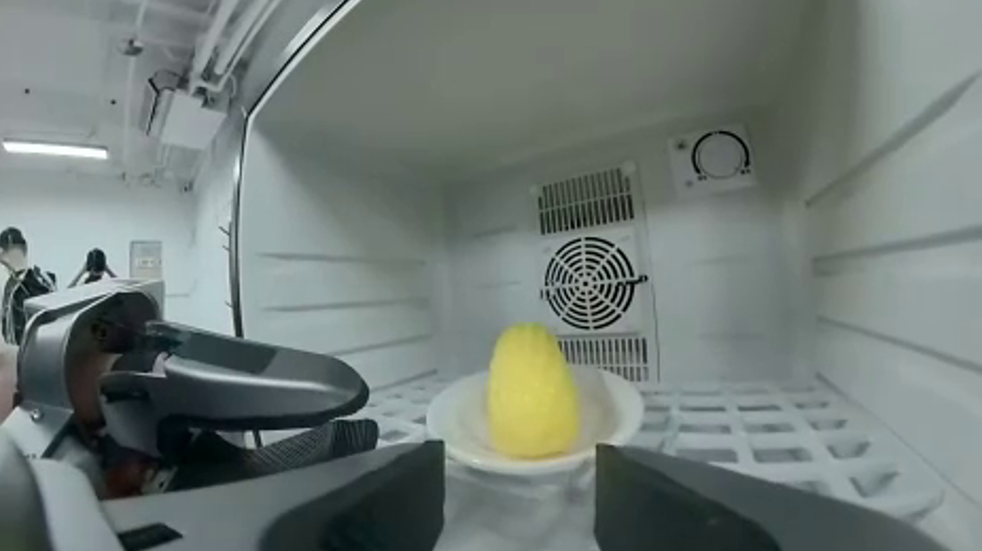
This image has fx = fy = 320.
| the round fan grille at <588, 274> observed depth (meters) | 0.273 |
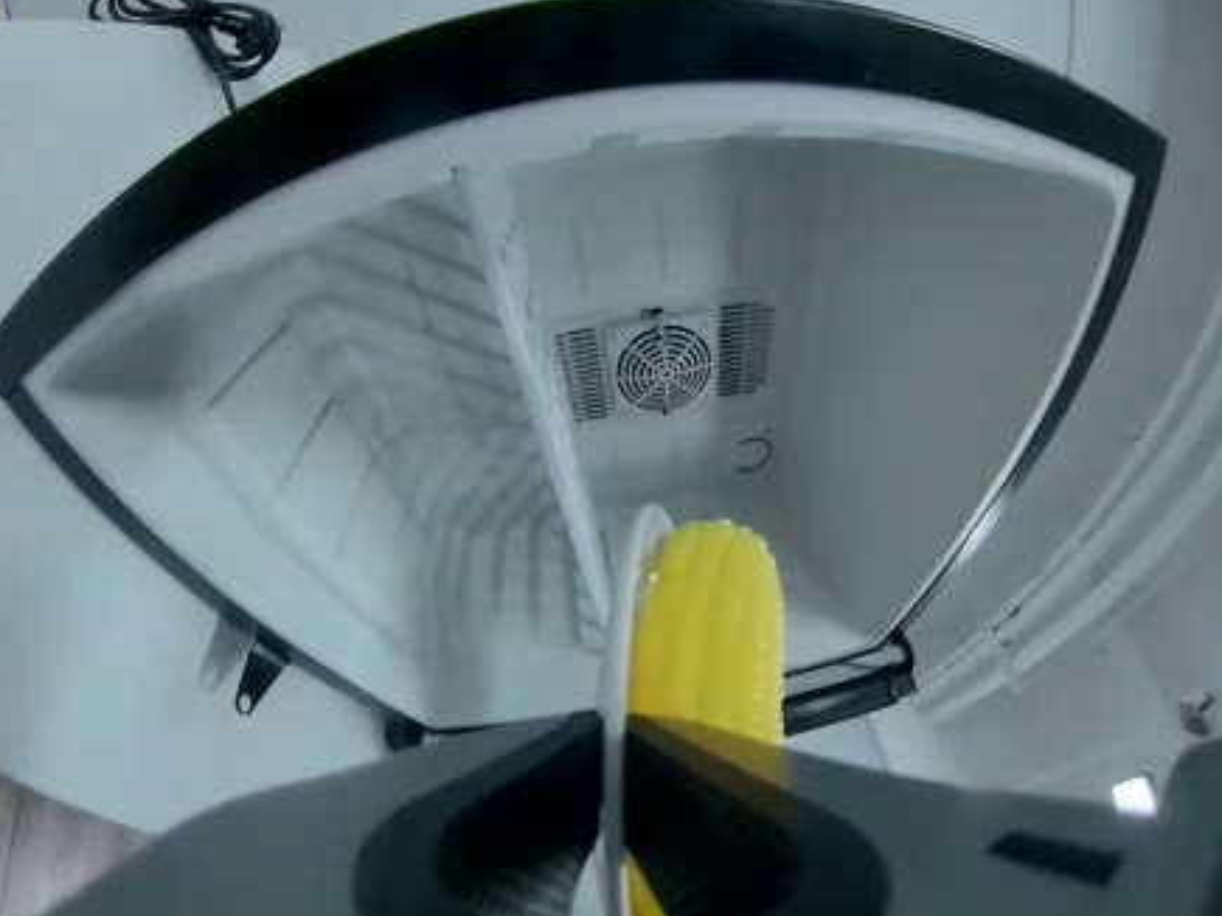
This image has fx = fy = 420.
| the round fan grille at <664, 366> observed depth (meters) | 0.338 |
